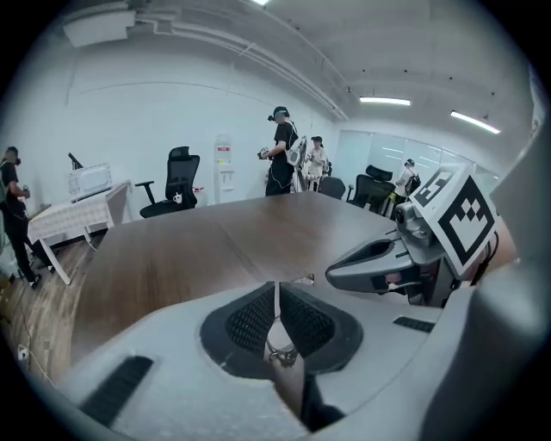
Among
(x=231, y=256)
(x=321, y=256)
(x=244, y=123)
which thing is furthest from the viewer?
(x=244, y=123)

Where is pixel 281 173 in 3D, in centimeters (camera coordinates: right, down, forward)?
(6.7, -52.1, 151.9)

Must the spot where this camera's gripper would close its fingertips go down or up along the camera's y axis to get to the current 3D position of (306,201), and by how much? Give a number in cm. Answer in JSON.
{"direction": "up", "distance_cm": 13.6}

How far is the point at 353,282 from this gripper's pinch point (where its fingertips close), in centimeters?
7.8

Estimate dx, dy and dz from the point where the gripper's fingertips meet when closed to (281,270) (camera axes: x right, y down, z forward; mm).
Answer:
(4, 58, 150)

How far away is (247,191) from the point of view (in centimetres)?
266.2

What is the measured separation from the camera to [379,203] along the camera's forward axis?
1.518m

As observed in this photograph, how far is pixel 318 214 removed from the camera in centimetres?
57.1

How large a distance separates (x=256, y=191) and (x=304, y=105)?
2668mm

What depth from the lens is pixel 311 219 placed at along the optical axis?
508 mm

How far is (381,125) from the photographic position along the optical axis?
9.468 ft

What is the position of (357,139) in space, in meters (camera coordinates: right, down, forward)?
(2.745, -2.572, 3.553)

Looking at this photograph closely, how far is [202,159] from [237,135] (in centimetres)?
75.3

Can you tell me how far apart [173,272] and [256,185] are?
8.817ft

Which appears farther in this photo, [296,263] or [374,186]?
[374,186]

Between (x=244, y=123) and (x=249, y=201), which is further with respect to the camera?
(x=244, y=123)

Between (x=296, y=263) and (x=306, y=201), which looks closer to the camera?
(x=296, y=263)

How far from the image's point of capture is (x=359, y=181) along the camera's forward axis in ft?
4.984

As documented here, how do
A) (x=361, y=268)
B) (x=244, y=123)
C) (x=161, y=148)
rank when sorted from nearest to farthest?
(x=361, y=268), (x=161, y=148), (x=244, y=123)

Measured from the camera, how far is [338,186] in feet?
6.687

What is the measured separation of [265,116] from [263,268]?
9.652ft

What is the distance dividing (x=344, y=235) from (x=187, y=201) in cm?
144.9

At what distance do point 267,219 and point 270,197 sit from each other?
26.1cm

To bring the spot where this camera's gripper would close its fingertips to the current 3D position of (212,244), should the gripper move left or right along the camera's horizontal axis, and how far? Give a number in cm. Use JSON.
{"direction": "left", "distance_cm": 16.7}

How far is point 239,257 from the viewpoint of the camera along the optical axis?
0.913 feet

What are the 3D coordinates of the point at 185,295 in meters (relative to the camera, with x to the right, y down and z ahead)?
(-0.151, 0.133, 0.173)

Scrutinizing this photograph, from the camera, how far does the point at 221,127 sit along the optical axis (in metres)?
1.827
